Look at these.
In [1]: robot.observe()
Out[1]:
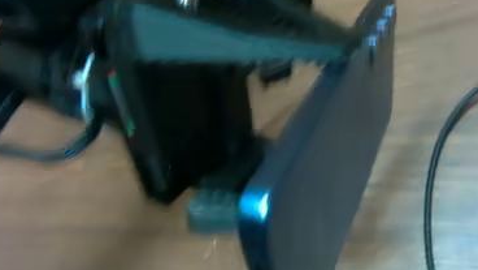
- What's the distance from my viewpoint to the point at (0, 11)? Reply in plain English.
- 19.9 centimeters from the camera.
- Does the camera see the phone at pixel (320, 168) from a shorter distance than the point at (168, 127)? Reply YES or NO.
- YES
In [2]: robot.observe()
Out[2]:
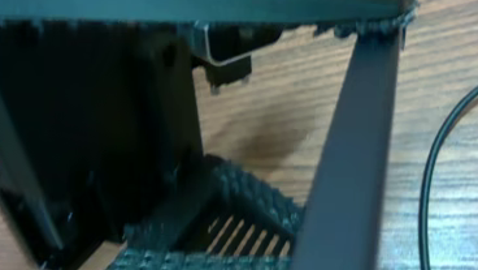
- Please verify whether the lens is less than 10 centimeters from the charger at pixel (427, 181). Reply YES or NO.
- NO
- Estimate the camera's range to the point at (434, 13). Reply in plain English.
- That's 28.7 centimeters.
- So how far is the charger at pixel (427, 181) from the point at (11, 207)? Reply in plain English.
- Best guess: 20.4 centimeters.
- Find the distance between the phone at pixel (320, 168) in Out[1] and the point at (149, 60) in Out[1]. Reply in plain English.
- Close to 7.7 centimeters.
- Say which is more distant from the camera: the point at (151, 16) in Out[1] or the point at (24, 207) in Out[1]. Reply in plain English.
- I think the point at (24, 207) in Out[1].
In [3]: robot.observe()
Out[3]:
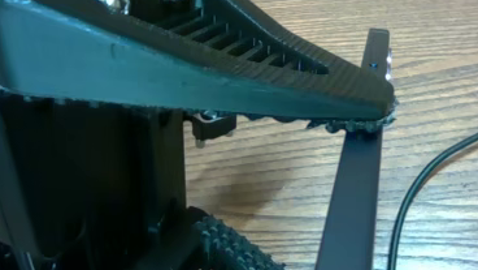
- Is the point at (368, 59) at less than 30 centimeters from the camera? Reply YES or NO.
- YES
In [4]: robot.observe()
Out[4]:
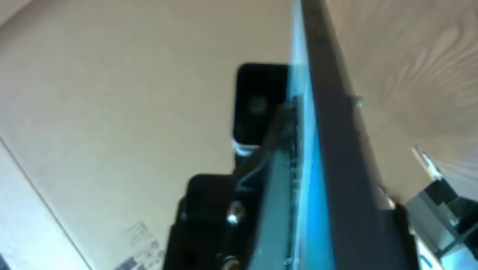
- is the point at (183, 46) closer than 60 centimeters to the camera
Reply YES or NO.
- NO
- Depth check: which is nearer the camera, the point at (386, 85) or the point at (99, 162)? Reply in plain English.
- The point at (386, 85) is nearer the lens.
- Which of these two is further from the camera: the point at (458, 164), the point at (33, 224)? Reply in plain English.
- the point at (33, 224)
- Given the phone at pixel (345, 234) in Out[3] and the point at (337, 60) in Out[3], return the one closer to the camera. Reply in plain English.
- Closer: the phone at pixel (345, 234) in Out[3]
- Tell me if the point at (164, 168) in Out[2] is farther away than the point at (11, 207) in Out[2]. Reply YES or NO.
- YES
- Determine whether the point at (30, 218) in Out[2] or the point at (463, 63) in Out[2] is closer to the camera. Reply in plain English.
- Closer: the point at (30, 218) in Out[2]
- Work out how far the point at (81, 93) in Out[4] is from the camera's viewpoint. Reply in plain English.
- Approximately 94.5 centimeters.
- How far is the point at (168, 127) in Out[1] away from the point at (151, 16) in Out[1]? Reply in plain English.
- About 5.2 centimeters, straight-line.
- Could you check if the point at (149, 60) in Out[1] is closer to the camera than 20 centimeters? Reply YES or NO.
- YES
